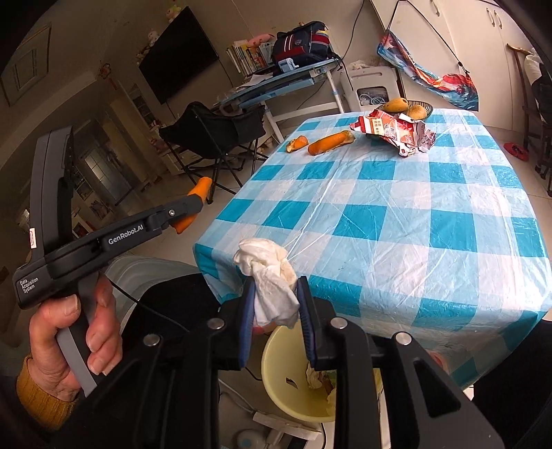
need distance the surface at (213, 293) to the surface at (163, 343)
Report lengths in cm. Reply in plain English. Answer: As the crow flies, the surface at (213, 293) to the surface at (163, 343) is 32.7 centimetres.
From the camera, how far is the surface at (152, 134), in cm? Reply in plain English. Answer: In camera coordinates, the surface at (152, 134) has a depth of 242.9 centimetres.
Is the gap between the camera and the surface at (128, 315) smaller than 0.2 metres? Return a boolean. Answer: False
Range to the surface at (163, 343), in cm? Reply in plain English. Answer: From where the picture was taken, the surface at (163, 343) is about 6.4 centimetres away.
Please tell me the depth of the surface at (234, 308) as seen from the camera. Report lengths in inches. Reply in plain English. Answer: From the viewpoint of this photo, the surface at (234, 308) is 3.6 inches away.
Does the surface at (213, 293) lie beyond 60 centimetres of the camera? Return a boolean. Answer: False
